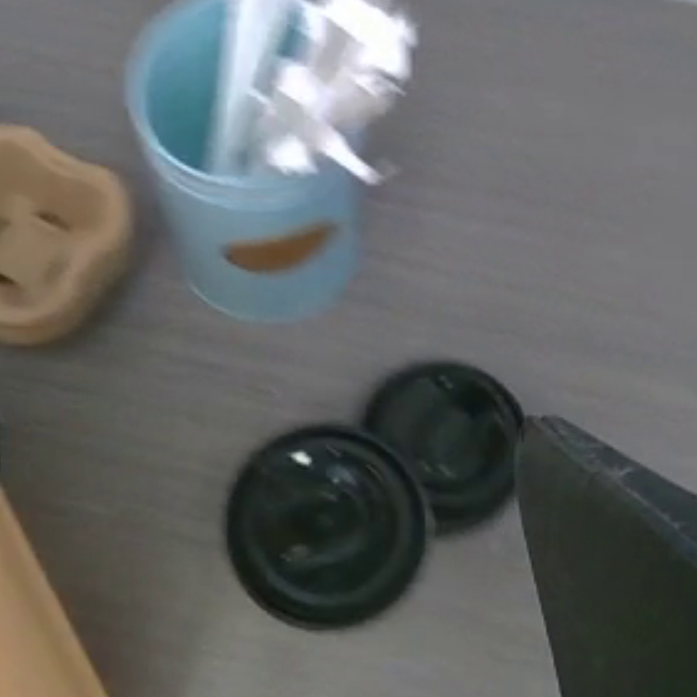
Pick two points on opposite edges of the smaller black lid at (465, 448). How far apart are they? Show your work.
Actual span: about 8.2 cm
Opposite edges: (408, 367), (503, 503)
Apparent span = sqrt((503 - 408)^2 + (503 - 367)^2) = 166 px
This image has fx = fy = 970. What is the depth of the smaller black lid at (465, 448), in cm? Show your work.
Distance from the camera = focal length * actual span / apparent span = 970 * 8.2 / 166 = 47.9 cm
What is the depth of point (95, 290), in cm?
51.0
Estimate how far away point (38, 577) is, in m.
0.501
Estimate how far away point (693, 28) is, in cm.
62.2
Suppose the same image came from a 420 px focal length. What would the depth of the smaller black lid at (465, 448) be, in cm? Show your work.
Distance from the camera = focal length * actual span / apparent span = 420 * 8.2 / 166 = 20.7 cm
